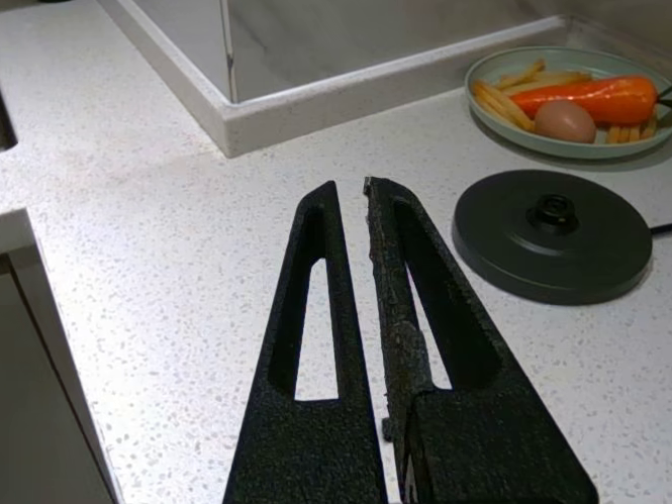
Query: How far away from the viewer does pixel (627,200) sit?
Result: I'd say 51.1 cm.
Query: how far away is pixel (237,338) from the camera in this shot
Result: 41.0 cm from the camera.
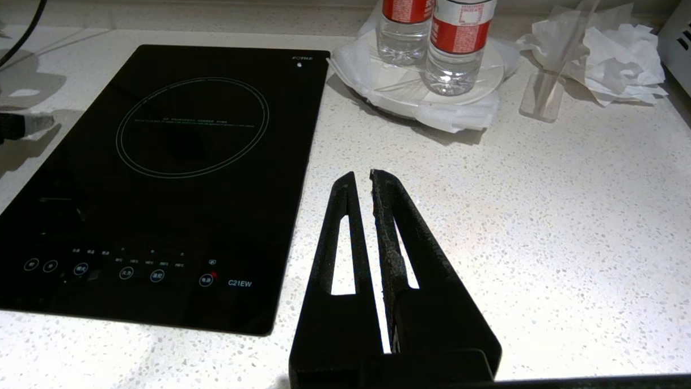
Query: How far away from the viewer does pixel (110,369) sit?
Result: I'd say 28.2 cm.
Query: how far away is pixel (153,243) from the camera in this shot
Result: 34.5 cm from the camera.
